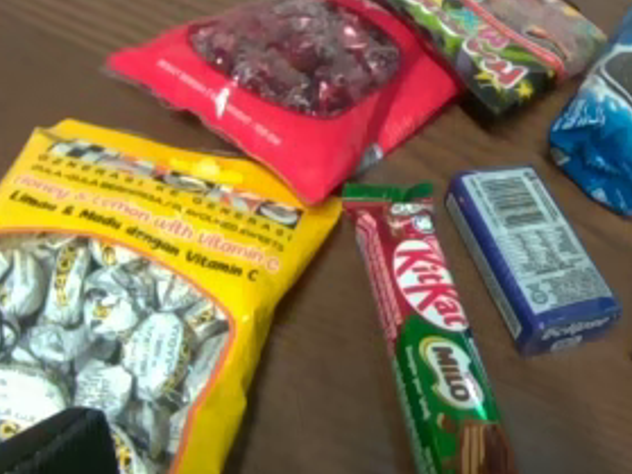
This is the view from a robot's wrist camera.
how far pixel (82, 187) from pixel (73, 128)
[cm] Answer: approx. 5.4 centimeters
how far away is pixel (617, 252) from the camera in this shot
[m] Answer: approx. 0.306 meters
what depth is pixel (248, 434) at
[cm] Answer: approx. 23.9 centimeters
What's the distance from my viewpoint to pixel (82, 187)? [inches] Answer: approx. 10.2 inches
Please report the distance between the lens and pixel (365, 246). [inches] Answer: approx. 11.0 inches
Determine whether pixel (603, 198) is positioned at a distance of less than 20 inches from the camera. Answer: yes
